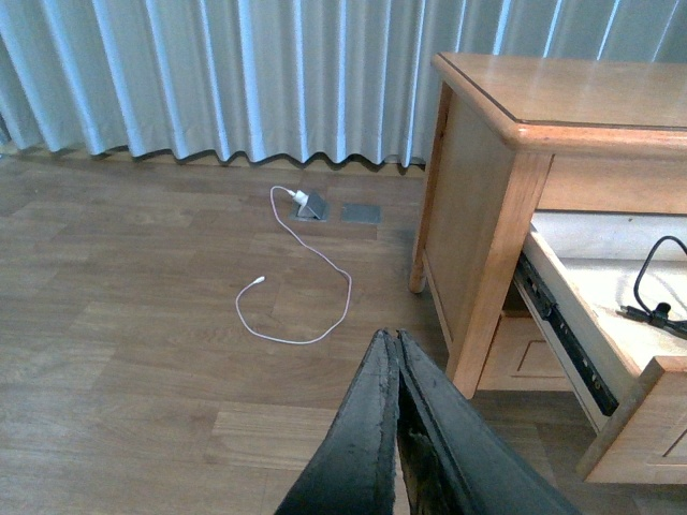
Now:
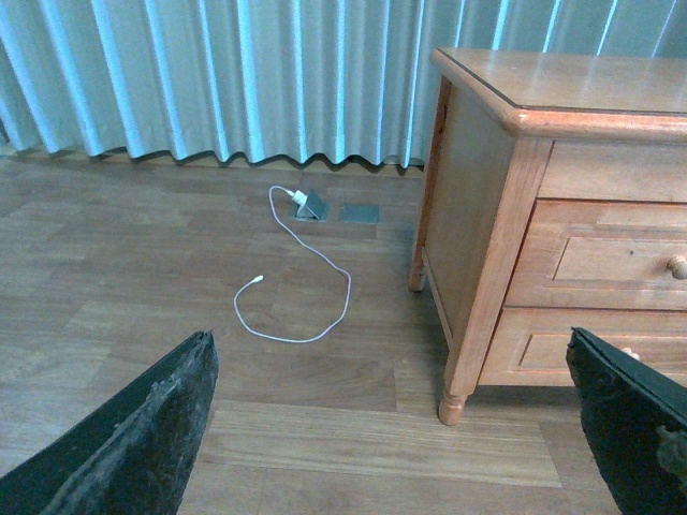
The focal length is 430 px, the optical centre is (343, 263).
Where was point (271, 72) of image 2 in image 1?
[272, 71]
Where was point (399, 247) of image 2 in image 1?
[400, 247]
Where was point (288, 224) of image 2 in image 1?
[289, 224]
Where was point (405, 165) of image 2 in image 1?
[406, 164]
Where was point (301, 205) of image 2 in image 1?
[302, 205]
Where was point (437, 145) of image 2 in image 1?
[438, 149]
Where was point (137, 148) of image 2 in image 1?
[139, 147]
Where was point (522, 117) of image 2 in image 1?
[521, 131]
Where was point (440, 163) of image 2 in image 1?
[441, 168]
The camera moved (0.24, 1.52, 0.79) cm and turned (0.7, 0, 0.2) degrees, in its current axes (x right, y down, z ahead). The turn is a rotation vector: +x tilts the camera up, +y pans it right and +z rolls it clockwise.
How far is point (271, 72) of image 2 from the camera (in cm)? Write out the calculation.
Match in image 1: (272, 71)
Lens distortion: small
Without the rotation = (272, 71) rotated by (-0.7, 0, -0.2) degrees = (272, 78)
Parallax in y = 78 - 72 = 6 px, too small to triangulate
Depth ≈ 141.0 cm
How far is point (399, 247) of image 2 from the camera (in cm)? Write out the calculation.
Match in image 1: (400, 247)
Lens distortion: small
Without the rotation = (400, 247) rotated by (-0.7, 0, -0.2) degrees = (400, 252)
Parallax in y = 252 - 247 = 5 px, too small to triangulate
Depth ≈ 115.5 cm
